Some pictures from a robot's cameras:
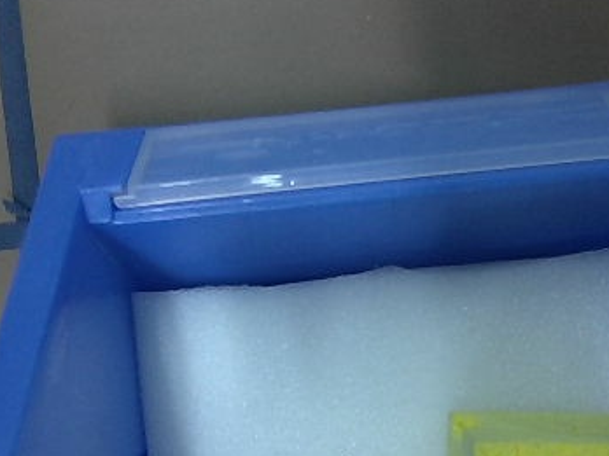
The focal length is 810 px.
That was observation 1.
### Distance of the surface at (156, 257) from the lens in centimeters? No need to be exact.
25 cm

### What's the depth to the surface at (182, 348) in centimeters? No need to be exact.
27 cm

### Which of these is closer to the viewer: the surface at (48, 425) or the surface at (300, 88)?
the surface at (48, 425)

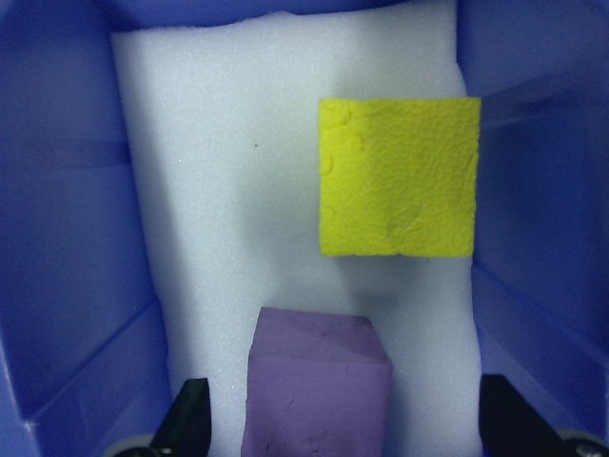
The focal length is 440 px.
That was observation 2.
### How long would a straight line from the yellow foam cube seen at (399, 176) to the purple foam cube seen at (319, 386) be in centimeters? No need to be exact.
9 cm

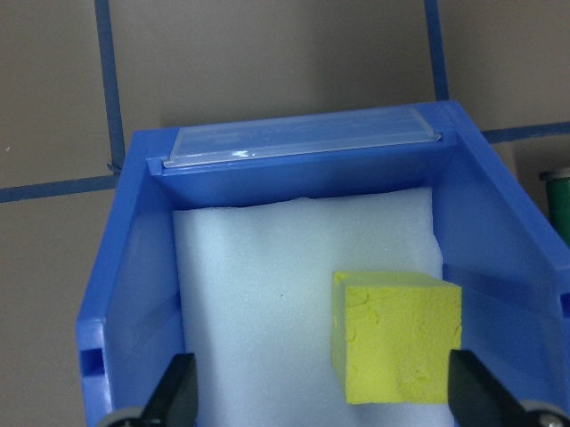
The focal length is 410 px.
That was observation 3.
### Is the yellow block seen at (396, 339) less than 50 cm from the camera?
yes

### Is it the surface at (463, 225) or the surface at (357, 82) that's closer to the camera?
the surface at (463, 225)

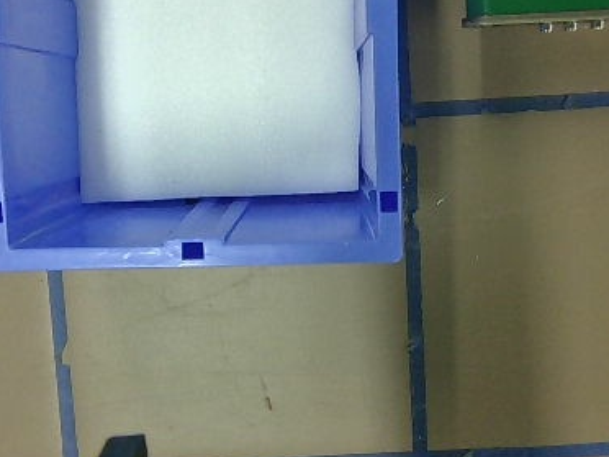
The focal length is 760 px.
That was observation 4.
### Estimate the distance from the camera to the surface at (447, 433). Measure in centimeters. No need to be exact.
53 cm

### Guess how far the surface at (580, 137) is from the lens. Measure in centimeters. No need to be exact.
48 cm

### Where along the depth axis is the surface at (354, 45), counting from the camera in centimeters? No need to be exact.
45 cm

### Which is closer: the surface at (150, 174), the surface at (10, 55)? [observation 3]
the surface at (150, 174)

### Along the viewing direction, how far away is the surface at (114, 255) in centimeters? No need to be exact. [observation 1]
25 cm

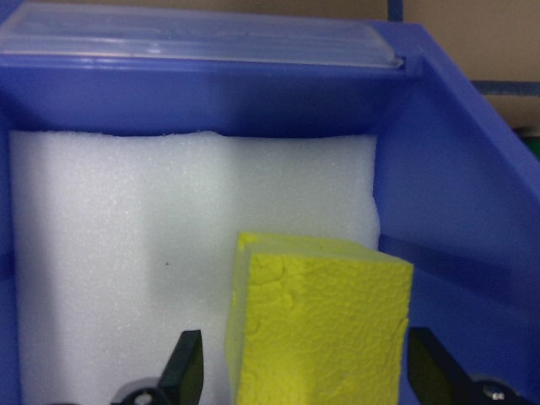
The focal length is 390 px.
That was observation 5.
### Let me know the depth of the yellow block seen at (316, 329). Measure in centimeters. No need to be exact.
14 cm

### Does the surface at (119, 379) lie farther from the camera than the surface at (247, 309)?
yes

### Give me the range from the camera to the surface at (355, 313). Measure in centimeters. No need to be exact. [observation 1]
26 cm

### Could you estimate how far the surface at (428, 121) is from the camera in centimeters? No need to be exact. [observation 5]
16 cm

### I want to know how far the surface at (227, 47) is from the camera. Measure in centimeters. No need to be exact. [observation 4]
45 cm

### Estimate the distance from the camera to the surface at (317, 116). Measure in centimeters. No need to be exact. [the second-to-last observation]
46 cm

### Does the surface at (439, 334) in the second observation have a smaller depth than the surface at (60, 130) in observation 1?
yes

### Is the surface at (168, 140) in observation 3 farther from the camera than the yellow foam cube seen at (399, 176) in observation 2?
yes

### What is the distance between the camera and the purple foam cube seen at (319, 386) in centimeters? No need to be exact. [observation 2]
18 cm

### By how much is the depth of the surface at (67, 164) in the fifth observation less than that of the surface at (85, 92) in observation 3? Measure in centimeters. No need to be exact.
12 cm

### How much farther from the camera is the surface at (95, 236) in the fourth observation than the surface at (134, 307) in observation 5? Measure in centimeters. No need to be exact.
22 cm

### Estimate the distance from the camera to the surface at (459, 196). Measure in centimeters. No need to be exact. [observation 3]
24 cm

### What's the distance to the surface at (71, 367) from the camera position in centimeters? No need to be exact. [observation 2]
16 cm

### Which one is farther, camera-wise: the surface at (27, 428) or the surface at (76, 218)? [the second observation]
the surface at (76, 218)

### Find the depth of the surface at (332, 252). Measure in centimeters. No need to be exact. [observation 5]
15 cm

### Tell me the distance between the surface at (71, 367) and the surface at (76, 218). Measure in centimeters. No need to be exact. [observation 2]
6 cm

